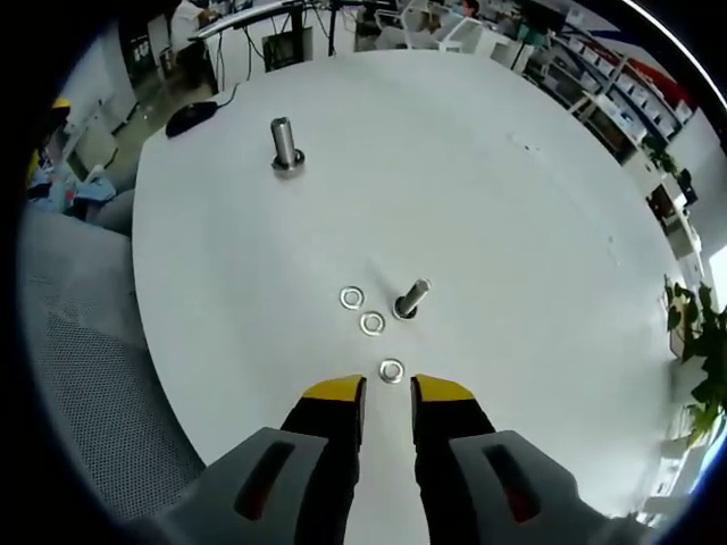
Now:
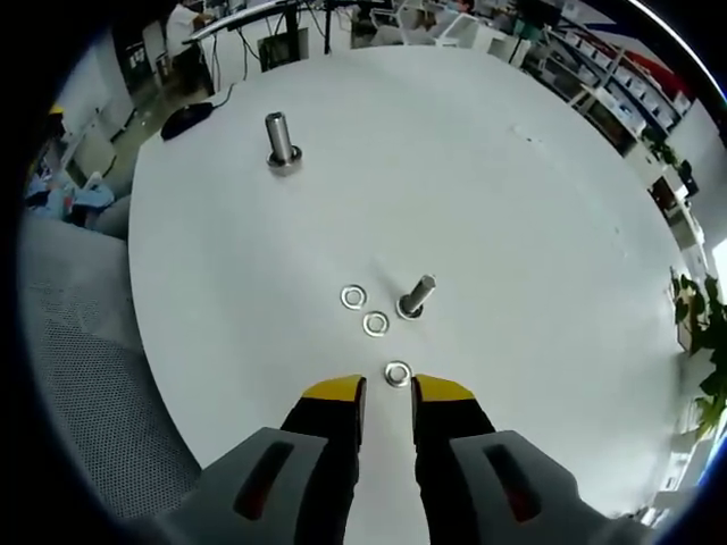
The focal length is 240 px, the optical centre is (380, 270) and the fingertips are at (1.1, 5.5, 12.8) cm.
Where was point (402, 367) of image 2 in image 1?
[395, 365]
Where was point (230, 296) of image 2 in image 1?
[232, 295]
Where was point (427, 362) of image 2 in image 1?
[423, 362]
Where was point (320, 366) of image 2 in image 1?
[319, 365]
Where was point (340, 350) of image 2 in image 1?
[337, 349]
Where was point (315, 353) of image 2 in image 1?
[314, 351]
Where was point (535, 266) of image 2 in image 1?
[528, 271]
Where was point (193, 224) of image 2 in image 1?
[197, 222]
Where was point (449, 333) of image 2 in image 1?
[442, 333]
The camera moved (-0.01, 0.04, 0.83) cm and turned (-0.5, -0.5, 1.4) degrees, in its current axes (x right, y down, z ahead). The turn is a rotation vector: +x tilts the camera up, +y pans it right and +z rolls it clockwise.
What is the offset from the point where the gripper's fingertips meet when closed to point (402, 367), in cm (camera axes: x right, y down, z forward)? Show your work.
In image 1: (395, 365)
Lens distortion: small
Without the rotation = (395, 365) rotated by (0.5, 0.5, -1.4) degrees = (399, 362)
Disparity in y = 362 - 367 = -5 px, too small to triangulate
Depth by eye ≈ 16.2 cm
Right of the camera ≈ 1.5 cm
Down from the camera ≈ 7.0 cm
From the fingertips = (right, down, depth) - fingertips = (1.5, 7.0, 16.2) - (1.1, 5.5, 12.8) = (0.4, 1.5, 3.4) cm
Between the fingers? no
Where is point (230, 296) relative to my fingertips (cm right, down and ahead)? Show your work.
In image 1: (232, 295)
Lens distortion: too large to triangulate
Depth by eye ≈ 16.8 cm
Right of the camera ≈ -12.4 cm
Down from the camera ≈ 2.2 cm
From the fingertips = (right, down, depth) - fingertips = (-12.4, 2.2, 16.8) - (1.1, 5.5, 12.8) = (-13.5, -3.3, 4.0) cm
Between the fingers? no
